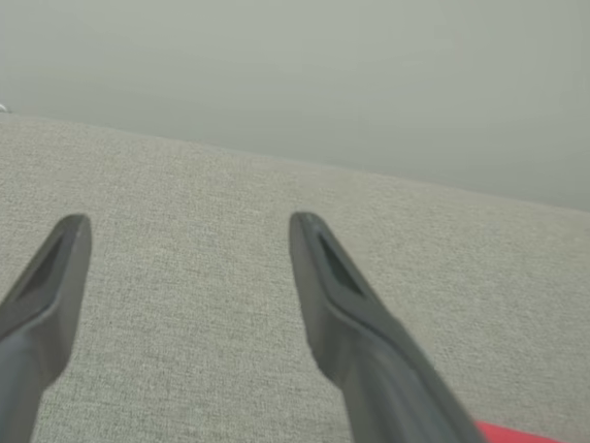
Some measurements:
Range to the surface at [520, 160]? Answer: Approximately 0.781 m.
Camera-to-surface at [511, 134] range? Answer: Approximately 0.757 m.
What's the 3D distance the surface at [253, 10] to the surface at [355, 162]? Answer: Approximately 0.265 m.
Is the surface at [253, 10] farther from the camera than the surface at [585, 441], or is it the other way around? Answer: The surface at [253, 10].
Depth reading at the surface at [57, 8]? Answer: Approximately 0.601 m.
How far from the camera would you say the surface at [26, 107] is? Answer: Approximately 0.679 m.
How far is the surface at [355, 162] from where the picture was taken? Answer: Approximately 0.767 m.
